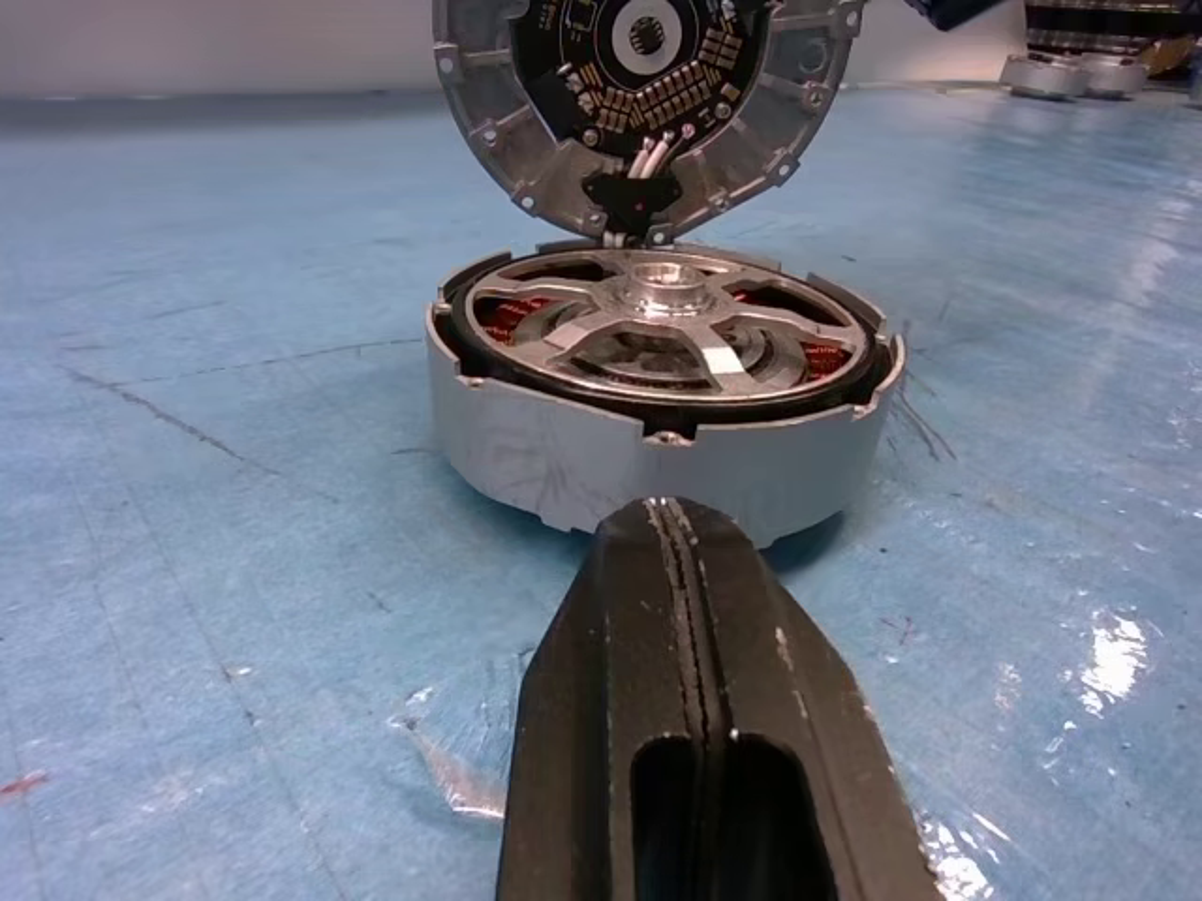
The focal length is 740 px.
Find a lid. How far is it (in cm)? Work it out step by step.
Location: (624, 117)
Edge pixels: (459, 122), (819, 122)
Span in pixels = 819 - 459 = 360 px
Real span ≈ 8.4 cm
Depth = focal length × real span / span in pixels = 740 × 8.4 / 360 = 17.3 cm
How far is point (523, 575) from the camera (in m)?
0.133
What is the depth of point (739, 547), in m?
0.087
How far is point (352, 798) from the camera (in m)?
0.097
